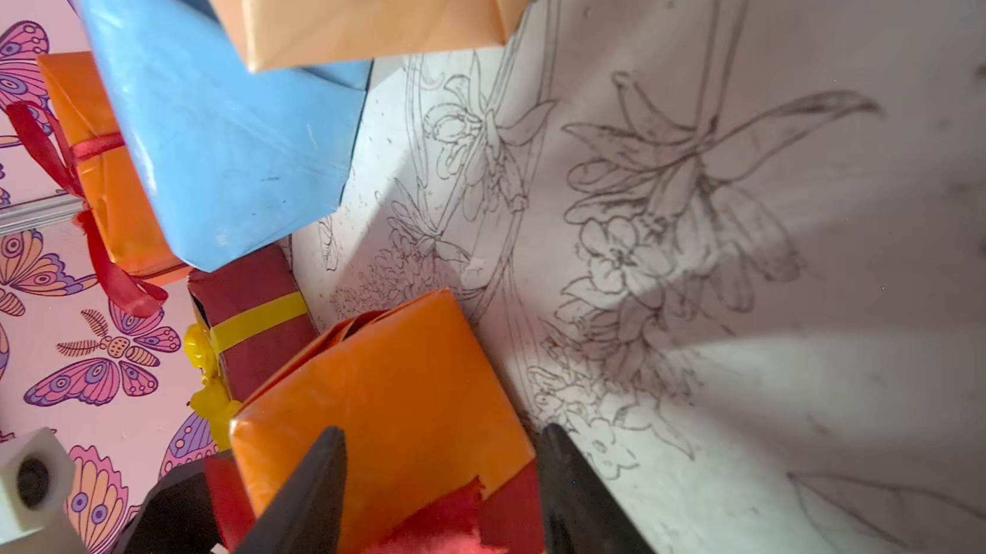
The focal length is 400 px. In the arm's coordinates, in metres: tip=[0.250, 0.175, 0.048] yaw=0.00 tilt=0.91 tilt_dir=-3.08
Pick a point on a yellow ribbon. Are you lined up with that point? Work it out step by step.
Yellow ribbon: at (208, 406)
Going straight down, the gripper lands at: (555, 361)
Offset right in the image ~ -0.234 m
Offset up in the image ~ -0.185 m
Image right, in the arm's axes = (cos(yaw), sin(yaw)) = (cos(0.00), sin(0.00)) = (1.000, 0.000)
Image up, in the arm's axes = (-sin(yaw), cos(yaw)) = (0.000, 1.000)
Move = offset right * image right + offset up * image up = -0.234 * (1.000, 0.000) + (-0.185) * (0.000, 1.000) = (-0.234, -0.185) m
New position = tip + move = (0.250, 0.175) + (-0.234, -0.185) = (0.016, -0.010) m
Length of the move = sqrt((-0.234)**2 + (-0.185)**2) = 0.298 m
Lined up (within 0.02 m)? 0.298 >= 0.02, so no
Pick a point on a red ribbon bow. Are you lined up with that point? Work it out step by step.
Red ribbon bow: at (133, 294)
Going straight down, the gripper lands at: (555, 361)
Offset right in the image ~ -0.278 m
Offset up in the image ~ -0.097 m (as if seen from straight overhead; perspective puts the point's pixel above the landing spot)
Image right, in the arm's axes = (cos(yaw), sin(yaw)) = (cos(0.00), sin(0.00)) = (1.000, 0.000)
Image up, in the arm's axes = (-sin(yaw), cos(yaw)) = (0.000, 1.000)
Move = offset right * image right + offset up * image up = -0.278 * (1.000, 0.000) + (-0.097) * (0.000, 1.000) = (-0.278, -0.097) m
New position = tip + move = (0.250, 0.175) + (-0.278, -0.097) = (-0.028, 0.078) m
Length of the move = sqrt((-0.278)**2 + (-0.097)**2) = 0.294 m
Lined up (within 0.02 m)? 0.294 >= 0.02, so no
